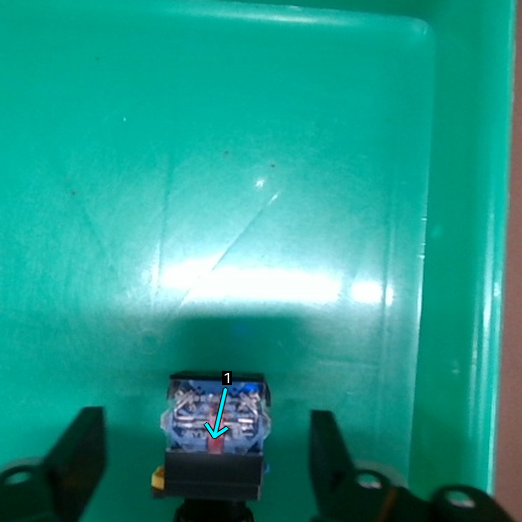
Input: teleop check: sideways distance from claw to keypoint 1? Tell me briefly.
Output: For keypoint 1: 0.002 meters to the right.
